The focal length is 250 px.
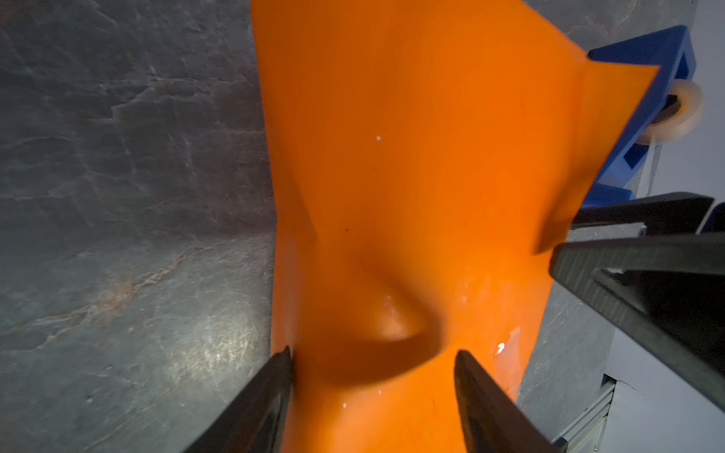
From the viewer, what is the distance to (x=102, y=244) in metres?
0.110

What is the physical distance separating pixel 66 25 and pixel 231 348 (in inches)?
5.78

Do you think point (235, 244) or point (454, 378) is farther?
point (235, 244)

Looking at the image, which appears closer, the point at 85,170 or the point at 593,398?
the point at 85,170

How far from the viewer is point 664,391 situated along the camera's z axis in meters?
0.495

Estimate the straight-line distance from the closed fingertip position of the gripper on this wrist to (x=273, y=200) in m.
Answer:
0.093

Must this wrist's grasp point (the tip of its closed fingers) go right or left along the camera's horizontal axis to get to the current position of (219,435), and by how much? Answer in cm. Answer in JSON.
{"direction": "left", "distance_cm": 3.5}

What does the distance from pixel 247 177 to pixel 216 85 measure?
0.041 meters

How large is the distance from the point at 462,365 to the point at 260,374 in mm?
65

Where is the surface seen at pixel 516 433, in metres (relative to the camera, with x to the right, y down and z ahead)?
(0.034, 0.045, 0.058)

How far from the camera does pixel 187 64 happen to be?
0.113m

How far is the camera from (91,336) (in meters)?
0.114

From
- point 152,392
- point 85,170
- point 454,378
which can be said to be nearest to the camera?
point 454,378

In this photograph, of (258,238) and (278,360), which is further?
(258,238)

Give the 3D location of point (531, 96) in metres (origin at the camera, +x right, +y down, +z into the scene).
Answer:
(0.055, -0.040, 0.086)

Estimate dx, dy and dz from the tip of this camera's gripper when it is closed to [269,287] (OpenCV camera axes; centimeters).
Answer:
(-5.6, -1.6, 5.3)

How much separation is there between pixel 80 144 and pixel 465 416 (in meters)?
0.163

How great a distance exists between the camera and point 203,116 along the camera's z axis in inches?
4.67

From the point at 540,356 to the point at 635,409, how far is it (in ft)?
1.454

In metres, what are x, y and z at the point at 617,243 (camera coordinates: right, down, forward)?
(0.099, 0.007, 0.101)

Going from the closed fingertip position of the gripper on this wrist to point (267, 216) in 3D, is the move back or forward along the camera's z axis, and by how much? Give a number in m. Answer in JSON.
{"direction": "forward", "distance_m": 0.046}

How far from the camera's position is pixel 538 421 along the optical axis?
37.9cm

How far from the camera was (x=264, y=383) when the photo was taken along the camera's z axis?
0.257 feet

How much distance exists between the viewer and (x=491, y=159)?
8.3cm

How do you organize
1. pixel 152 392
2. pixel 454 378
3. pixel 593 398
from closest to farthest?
pixel 454 378 < pixel 152 392 < pixel 593 398

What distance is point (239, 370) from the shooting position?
0.486ft

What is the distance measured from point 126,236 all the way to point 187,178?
0.112 ft
